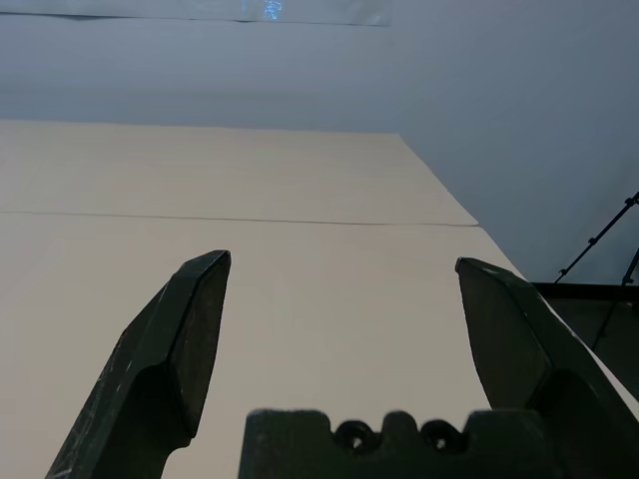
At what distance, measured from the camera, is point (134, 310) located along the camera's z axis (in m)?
0.317

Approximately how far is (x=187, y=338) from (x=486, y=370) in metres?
0.074

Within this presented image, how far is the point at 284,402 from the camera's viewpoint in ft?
0.768

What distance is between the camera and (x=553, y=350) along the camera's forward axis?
0.077 m

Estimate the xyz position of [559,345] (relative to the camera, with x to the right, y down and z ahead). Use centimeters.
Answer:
(4.9, 2.1, 7.8)

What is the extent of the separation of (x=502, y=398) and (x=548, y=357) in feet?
0.068

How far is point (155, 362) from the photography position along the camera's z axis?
0.228 feet

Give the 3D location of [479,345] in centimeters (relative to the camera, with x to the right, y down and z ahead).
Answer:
(4.4, 2.8, 10.4)

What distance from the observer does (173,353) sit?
0.073m

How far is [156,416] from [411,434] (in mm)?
47

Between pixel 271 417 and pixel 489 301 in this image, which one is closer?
pixel 271 417

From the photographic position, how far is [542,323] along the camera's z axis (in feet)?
0.275

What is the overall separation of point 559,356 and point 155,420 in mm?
78

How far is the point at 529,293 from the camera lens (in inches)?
3.64

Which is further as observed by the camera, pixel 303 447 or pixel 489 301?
pixel 489 301

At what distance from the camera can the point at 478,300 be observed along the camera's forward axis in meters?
0.106

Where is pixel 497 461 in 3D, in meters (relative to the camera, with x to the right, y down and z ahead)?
(0.026, 0.031, 0.054)

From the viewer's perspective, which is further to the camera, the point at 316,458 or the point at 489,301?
the point at 489,301

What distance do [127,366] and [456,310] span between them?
0.924 ft

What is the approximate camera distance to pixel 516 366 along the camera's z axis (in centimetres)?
8.6

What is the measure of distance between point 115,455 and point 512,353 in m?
0.081
